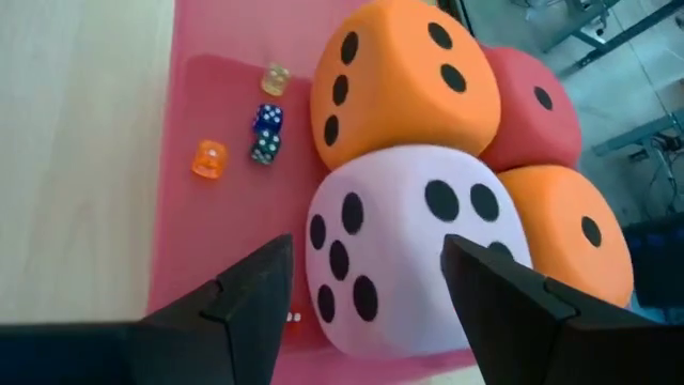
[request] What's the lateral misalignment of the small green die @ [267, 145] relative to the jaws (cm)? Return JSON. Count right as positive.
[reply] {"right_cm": -5.0}
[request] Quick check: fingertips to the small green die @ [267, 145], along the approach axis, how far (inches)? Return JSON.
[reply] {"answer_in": 3.6}
